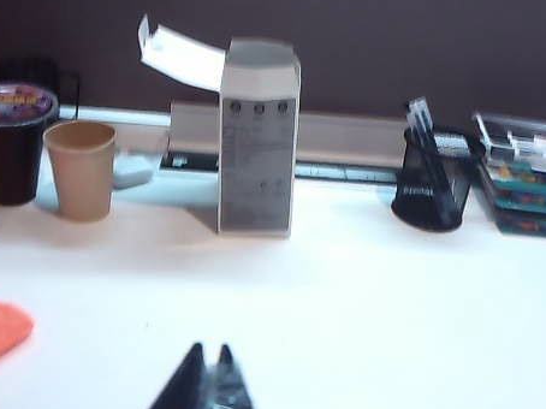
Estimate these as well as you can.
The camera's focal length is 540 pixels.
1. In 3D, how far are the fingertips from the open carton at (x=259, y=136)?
17.6 in, roughly.
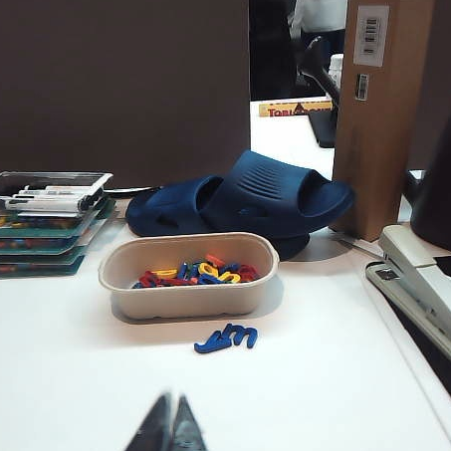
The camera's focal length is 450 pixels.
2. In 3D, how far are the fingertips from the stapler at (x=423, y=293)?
15.8 in, roughly.
